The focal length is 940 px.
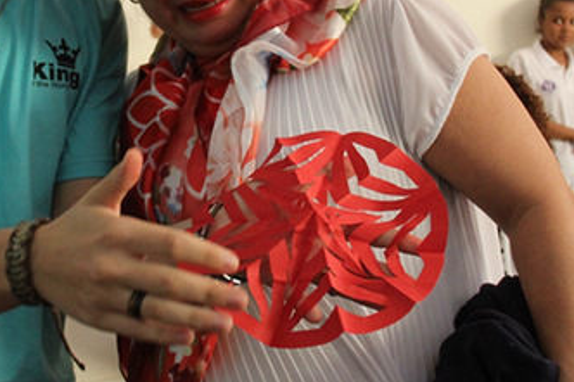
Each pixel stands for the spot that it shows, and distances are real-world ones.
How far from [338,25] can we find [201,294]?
488 millimetres

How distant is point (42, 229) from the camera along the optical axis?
0.76m

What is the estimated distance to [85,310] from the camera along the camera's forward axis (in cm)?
71

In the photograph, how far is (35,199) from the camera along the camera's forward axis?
1060mm

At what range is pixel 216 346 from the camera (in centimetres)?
109

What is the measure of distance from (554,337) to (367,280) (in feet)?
0.85

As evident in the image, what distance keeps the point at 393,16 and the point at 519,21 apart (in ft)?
14.0

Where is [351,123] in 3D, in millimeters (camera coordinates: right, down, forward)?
(70, -75, 1052)

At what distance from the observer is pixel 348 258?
2.88ft

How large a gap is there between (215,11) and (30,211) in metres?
0.34

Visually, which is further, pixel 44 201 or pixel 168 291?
pixel 44 201

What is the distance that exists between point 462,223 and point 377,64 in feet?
0.69

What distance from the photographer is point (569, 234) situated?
1.03 meters

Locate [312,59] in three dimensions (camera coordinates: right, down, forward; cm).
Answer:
(3, -15, 105)

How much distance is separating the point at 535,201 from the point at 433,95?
0.15 m

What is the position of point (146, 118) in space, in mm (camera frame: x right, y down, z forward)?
(-175, -90, 1157)

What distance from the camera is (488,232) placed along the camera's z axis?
3.88 ft

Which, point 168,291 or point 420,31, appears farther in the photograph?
point 420,31

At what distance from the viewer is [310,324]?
0.89m

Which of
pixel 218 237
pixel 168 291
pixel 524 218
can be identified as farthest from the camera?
pixel 524 218

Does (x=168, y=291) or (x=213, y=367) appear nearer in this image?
(x=168, y=291)

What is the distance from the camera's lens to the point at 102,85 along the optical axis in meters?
1.18

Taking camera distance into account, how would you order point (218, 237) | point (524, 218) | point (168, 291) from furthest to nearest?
1. point (524, 218)
2. point (218, 237)
3. point (168, 291)
